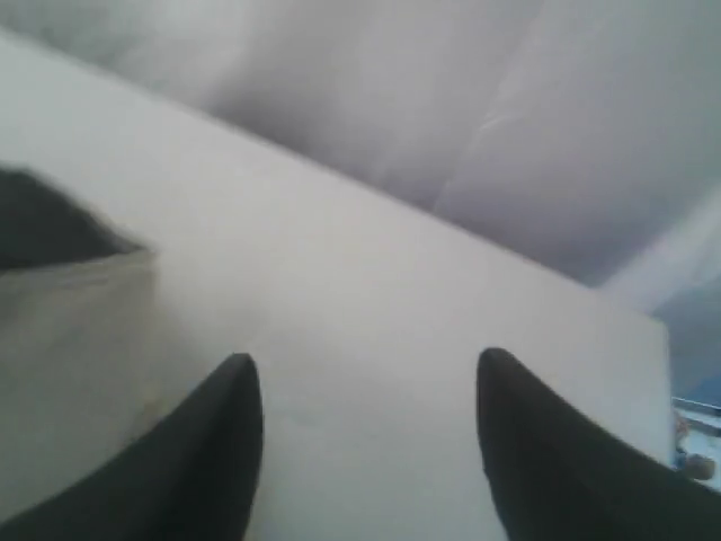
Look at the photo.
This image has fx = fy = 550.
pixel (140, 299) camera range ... 44 cm
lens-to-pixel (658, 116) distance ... 48 cm
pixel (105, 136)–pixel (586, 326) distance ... 49 cm
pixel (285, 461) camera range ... 41 cm
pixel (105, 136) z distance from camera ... 51 cm
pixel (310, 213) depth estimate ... 53 cm
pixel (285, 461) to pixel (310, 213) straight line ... 23 cm
